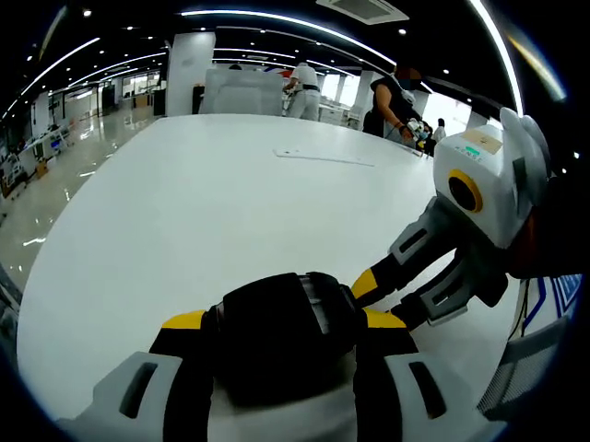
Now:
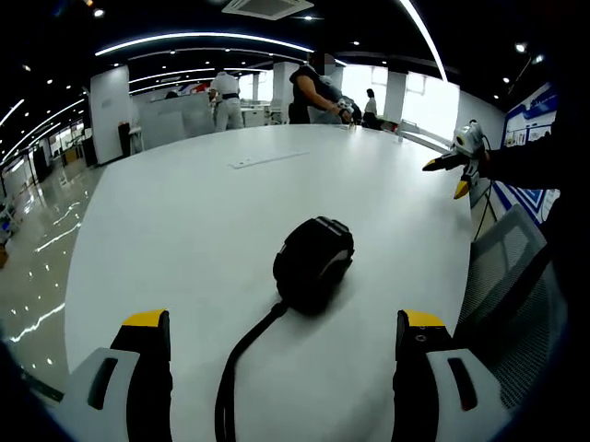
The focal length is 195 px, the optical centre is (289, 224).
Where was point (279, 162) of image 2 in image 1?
[329, 164]
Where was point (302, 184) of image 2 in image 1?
[342, 197]
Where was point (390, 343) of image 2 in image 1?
out of view
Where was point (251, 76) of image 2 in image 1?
[337, 77]
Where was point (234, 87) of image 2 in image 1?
[315, 81]
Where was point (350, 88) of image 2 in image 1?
[431, 117]
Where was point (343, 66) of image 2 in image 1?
[429, 93]
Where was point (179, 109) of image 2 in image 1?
[248, 83]
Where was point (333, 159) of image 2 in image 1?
[392, 181]
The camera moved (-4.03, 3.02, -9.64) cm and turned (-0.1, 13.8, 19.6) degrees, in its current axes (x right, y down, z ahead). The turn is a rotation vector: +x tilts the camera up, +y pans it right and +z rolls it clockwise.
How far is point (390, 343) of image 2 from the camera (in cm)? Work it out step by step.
Match in image 1: out of view, so can't triangulate
Depth ≈ 16.6 cm
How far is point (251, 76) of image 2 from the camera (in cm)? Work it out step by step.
Match in image 1: (337, 77)
Lens distortion: too large to triangulate
Depth ≈ 545.4 cm
